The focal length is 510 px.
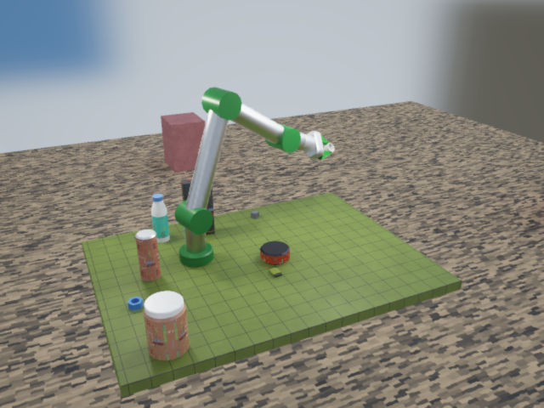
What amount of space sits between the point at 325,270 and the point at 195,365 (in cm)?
47.9

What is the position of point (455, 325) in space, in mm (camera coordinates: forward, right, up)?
(2659, 954, -635)

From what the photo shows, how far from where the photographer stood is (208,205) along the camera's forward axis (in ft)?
5.122

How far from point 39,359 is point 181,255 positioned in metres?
1.458

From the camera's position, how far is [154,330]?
104.6 cm

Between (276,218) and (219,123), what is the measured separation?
0.476 meters

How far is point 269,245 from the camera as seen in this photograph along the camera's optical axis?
4.815 ft

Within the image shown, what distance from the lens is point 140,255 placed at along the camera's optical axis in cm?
132.6

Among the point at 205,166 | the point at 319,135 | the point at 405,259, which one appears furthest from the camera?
the point at 319,135

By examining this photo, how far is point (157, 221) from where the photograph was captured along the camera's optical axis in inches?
60.07

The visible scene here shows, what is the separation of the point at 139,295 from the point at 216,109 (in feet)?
1.689

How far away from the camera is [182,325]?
1.066 m

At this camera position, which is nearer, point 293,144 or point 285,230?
point 293,144

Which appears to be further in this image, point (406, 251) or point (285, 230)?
point (285, 230)

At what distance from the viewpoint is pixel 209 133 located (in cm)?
134.0

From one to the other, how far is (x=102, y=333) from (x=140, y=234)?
151.5cm

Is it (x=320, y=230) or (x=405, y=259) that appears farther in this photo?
(x=320, y=230)

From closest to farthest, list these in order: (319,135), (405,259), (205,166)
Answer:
(205,166), (405,259), (319,135)

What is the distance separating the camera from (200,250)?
56.19 inches

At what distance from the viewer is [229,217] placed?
5.630 ft

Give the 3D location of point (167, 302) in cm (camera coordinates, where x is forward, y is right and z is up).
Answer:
(106.5, -21.7, -20.5)

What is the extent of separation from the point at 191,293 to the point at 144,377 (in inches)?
11.90

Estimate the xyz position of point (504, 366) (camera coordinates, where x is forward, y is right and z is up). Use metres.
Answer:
(2.384, 1.085, -0.760)
